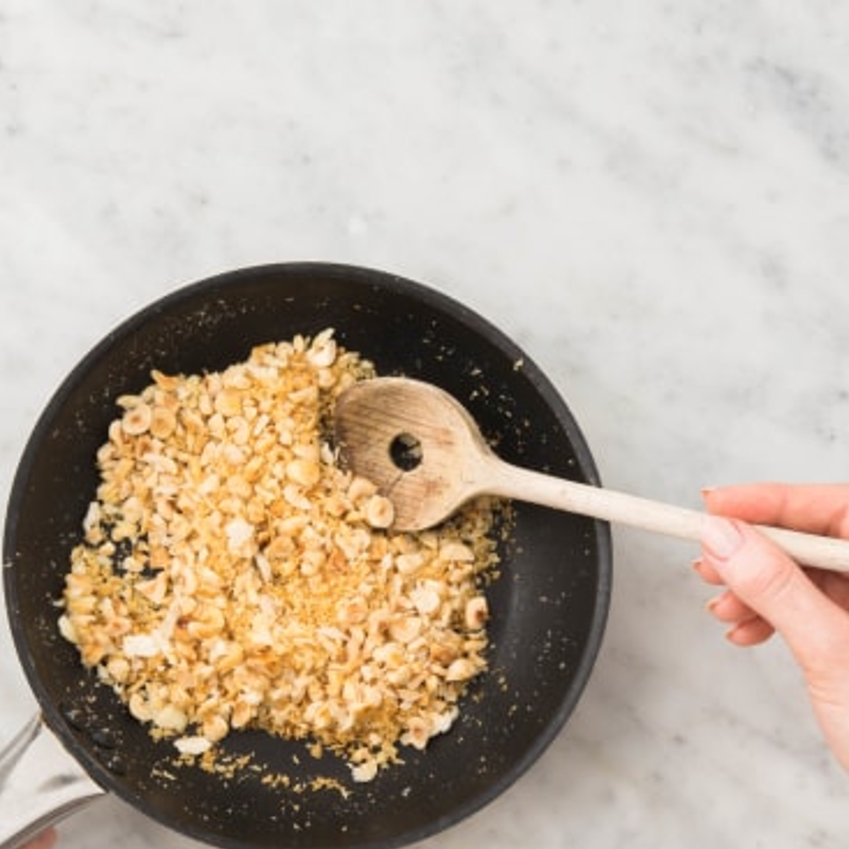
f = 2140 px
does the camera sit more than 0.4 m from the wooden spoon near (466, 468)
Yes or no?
yes
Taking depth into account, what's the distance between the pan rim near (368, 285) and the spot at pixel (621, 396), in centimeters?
approximately 12.7 cm
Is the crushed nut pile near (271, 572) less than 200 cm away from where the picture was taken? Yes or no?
yes
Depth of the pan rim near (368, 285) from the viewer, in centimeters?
approximately 85.3 cm
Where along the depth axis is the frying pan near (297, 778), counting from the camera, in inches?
approximately 34.9 in
